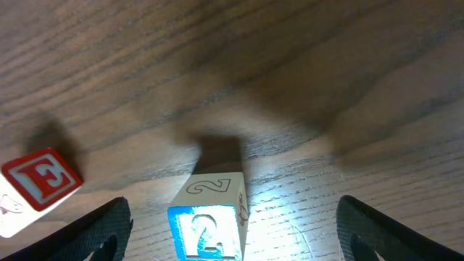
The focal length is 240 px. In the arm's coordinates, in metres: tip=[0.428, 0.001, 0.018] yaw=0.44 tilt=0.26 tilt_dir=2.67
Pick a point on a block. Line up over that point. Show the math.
Block: at (208, 207)
Where the gripper would land: (229, 215)
Gap right in the image ≈ -0.008 m
Gap up in the image ≈ 0.004 m
Image right, in the arm's axes = (cos(yaw), sin(yaw)) = (cos(0.44), sin(0.44)) = (0.905, 0.426)
Image up, in the arm's axes = (-sin(yaw), cos(yaw)) = (-0.426, 0.905)
Move = gap right × image right + gap up × image up = -0.008 × (0.905, 0.426) + 0.004 × (-0.426, 0.905) = (-0.009, 0.000) m
Target = tip + move = (0.428, 0.001) + (-0.009, 0.000) = (0.419, 0.001) m
Length of the move = √((-0.009)² + 0.000²) = 0.009 m
Lined up already (within 0.02 m)? 0.009 < 0.02, so yes
